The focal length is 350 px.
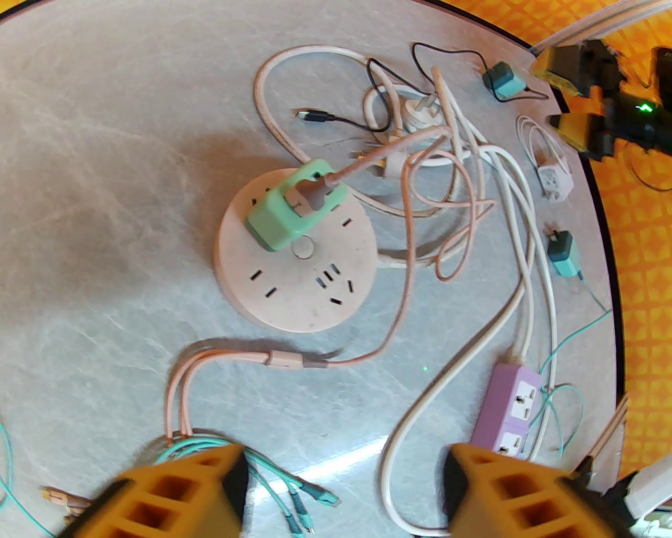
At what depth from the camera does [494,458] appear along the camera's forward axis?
0.242 ft

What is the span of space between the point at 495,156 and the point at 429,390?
0.245 m

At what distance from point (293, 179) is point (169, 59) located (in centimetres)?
17.2

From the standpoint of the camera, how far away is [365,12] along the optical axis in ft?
0.970

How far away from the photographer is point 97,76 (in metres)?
0.179

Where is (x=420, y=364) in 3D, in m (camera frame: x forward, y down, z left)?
(0.269, 0.066, -0.067)

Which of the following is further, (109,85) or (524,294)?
(524,294)

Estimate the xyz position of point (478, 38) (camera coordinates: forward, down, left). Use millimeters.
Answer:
(385, -354, -207)

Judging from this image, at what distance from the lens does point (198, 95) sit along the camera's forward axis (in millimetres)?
214

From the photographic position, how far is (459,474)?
0.074 metres

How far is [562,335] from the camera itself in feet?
1.210

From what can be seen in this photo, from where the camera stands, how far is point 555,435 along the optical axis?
13.84 inches

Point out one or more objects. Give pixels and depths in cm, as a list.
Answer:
- mint-green plug (287, 211): 16.1 cm
- round pink socket (296, 273): 20.3 cm

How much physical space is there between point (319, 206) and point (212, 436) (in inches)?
6.01

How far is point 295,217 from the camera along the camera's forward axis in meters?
0.162

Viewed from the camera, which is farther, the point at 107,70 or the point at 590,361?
the point at 590,361

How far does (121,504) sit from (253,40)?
313 millimetres

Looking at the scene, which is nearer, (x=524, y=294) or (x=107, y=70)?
(x=107, y=70)
